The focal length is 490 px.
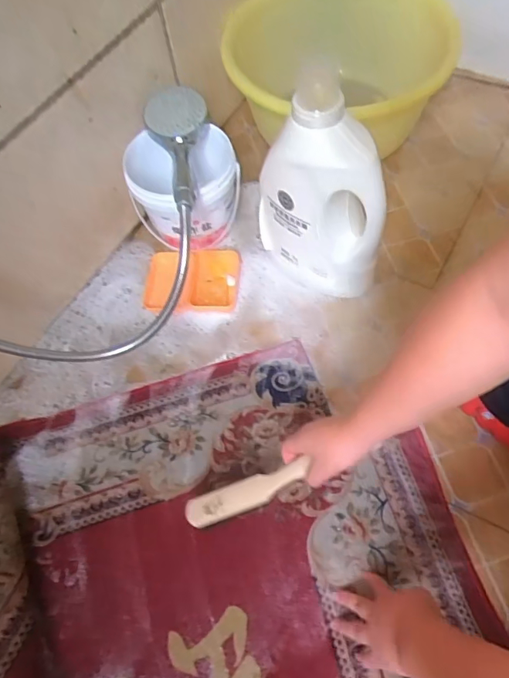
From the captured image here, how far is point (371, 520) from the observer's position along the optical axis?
58.9 cm

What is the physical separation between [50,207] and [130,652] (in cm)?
56.9

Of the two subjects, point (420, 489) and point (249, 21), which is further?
point (249, 21)

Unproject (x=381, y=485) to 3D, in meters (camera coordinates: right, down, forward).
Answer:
(0.162, 0.188, 0.608)

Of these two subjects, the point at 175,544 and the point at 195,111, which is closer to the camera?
the point at 175,544

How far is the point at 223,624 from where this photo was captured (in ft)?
1.79

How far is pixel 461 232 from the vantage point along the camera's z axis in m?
0.78

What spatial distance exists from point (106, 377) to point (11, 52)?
1.318 feet

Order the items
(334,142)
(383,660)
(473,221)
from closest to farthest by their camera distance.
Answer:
(383,660) → (334,142) → (473,221)

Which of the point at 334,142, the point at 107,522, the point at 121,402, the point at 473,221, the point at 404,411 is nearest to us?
the point at 404,411

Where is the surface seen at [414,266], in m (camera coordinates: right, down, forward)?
(0.249, -0.112, 0.755)

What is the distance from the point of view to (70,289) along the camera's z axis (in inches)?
30.65

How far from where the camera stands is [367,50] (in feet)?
3.06

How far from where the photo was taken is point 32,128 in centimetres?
60.4

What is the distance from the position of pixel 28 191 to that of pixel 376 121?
50.2 centimetres

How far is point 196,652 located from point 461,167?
2.755 ft

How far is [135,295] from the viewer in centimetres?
78.0

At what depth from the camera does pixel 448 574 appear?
54.7 cm

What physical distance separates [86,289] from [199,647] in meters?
0.54

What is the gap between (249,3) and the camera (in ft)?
2.70

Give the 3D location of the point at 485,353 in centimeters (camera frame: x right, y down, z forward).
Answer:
(16.2, 1.0, 33.5)

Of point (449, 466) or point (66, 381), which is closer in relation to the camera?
point (449, 466)

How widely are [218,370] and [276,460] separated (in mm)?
158
